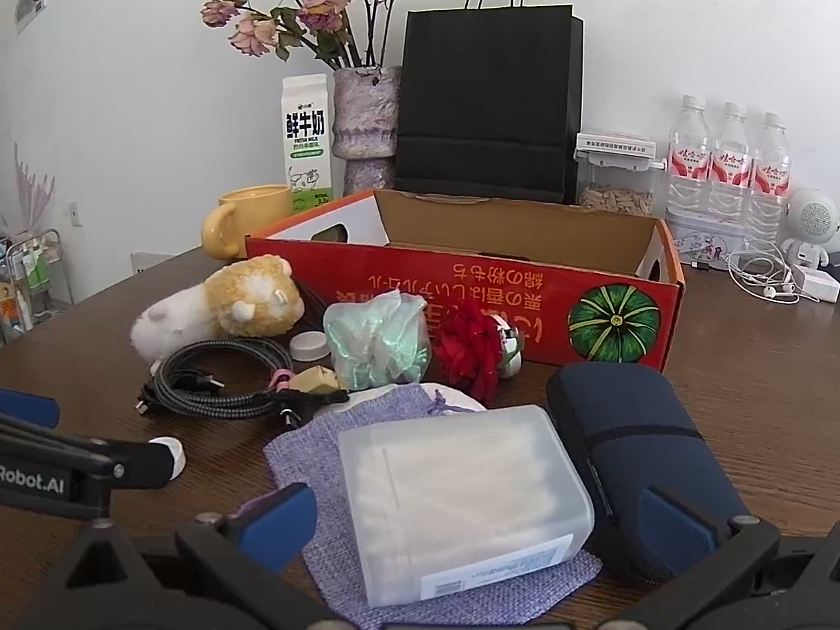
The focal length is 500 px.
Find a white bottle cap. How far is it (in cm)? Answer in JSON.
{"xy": [309, 345], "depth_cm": 32.7}
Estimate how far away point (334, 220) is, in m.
0.468
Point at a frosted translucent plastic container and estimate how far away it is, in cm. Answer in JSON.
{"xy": [462, 502], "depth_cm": 16.0}
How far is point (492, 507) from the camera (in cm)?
16.1
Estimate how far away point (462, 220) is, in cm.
53.0
